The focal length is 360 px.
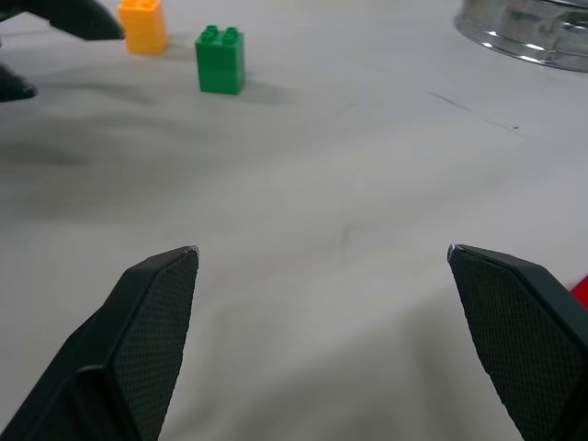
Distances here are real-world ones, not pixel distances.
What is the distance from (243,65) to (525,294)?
27.0 cm

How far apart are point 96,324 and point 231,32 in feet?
0.86

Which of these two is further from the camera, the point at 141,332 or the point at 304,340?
the point at 304,340

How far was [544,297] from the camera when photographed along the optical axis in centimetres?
6.6

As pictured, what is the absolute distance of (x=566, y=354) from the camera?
0.06 meters

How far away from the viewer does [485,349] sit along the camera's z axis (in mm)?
84

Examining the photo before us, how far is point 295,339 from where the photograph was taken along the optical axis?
0.451 ft

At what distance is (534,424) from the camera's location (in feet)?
0.22

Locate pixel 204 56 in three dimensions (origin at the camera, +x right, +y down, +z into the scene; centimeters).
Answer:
(-6.1, -11.6, 26.7)

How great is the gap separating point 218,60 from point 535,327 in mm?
261

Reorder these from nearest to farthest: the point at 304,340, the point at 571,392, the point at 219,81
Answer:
the point at 571,392 < the point at 304,340 < the point at 219,81

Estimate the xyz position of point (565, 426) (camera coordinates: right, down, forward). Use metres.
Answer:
(0.046, 0.035, 0.060)

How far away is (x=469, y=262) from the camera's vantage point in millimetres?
91

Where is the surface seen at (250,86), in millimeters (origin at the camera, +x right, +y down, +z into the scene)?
(-31, -106, 300)

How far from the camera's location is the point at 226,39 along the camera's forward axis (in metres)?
0.26

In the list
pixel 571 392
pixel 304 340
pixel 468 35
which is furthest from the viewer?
pixel 468 35

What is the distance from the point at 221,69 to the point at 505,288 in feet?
0.82

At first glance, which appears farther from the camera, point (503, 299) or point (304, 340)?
point (304, 340)

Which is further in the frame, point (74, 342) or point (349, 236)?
point (349, 236)

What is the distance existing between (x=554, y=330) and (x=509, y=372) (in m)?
0.02

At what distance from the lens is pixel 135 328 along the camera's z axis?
0.206 feet

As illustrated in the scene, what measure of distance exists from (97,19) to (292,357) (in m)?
0.23

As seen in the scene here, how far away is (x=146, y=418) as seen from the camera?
6.5 centimetres
